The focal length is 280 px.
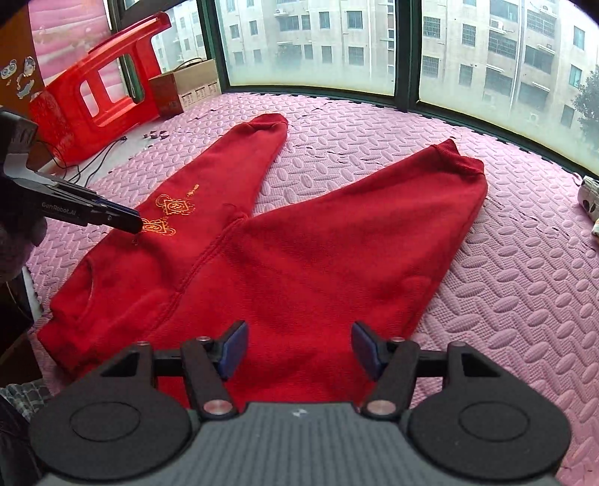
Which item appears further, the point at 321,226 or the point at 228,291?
the point at 321,226

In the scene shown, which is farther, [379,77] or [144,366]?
[379,77]

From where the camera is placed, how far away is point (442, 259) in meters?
0.204

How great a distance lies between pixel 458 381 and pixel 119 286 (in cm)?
25.4

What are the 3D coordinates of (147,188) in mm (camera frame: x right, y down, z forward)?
(-232, -107, 371)

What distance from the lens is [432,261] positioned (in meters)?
0.200

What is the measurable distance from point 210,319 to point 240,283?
0.120ft

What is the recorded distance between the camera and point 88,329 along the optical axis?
171 mm

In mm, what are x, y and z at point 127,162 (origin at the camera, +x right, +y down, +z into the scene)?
(-357, -200, 473)

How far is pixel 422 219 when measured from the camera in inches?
9.56

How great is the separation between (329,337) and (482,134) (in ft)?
1.760

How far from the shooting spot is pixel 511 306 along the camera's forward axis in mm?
184

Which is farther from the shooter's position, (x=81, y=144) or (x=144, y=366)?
(x=81, y=144)

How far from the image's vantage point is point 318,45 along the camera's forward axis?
554 mm

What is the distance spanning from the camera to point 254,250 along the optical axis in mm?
228

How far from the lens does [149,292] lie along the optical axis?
8.22 inches

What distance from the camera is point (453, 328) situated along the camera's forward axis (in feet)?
0.591

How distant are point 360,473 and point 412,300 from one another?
0.528 feet

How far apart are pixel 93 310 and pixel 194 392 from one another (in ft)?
0.647

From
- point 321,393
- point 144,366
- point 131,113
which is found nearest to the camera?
point 144,366

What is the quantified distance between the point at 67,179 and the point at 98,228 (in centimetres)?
41.2

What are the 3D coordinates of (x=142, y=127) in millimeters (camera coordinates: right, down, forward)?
(-481, -404, 685)

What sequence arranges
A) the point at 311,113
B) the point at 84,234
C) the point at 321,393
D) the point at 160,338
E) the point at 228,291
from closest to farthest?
1. the point at 321,393
2. the point at 160,338
3. the point at 228,291
4. the point at 84,234
5. the point at 311,113
